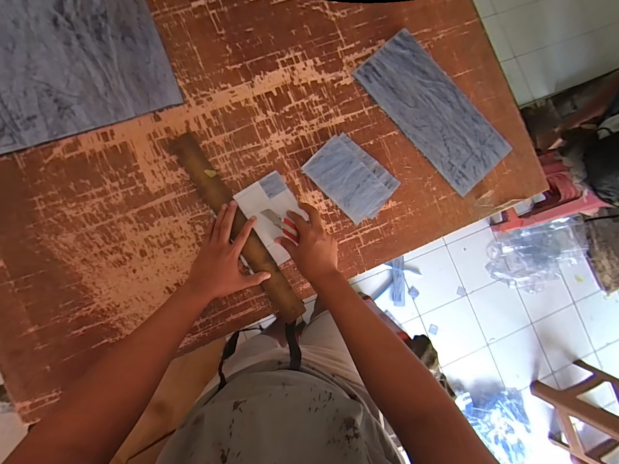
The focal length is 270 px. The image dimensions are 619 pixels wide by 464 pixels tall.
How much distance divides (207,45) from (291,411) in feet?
2.272

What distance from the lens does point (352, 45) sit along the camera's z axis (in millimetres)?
620

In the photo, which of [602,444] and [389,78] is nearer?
[389,78]

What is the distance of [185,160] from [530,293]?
1920 mm

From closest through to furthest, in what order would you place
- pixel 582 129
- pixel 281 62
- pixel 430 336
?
pixel 281 62 → pixel 582 129 → pixel 430 336

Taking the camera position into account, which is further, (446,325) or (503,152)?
(446,325)

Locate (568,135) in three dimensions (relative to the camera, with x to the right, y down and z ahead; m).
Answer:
(1.081, -0.404, 1.138)

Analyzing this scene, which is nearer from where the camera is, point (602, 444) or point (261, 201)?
point (261, 201)

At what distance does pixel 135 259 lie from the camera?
54.5cm

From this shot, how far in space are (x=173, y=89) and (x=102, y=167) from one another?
0.213 meters

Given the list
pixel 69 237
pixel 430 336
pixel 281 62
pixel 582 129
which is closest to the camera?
pixel 69 237

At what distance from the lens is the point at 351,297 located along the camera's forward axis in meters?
0.454

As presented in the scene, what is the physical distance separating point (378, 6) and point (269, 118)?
378mm

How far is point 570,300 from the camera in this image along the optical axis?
1.647 m

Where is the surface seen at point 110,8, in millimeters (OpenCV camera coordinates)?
(-406, -457, 557)

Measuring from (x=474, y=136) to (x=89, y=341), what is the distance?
36.54 inches

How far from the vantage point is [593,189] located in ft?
3.510

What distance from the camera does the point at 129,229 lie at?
54.5 centimetres

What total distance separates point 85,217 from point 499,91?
95.3 cm

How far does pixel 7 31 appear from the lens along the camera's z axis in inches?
20.97

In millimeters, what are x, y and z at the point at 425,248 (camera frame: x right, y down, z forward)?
(670, 97, 1573)

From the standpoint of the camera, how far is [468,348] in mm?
1532

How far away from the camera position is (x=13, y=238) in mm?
519
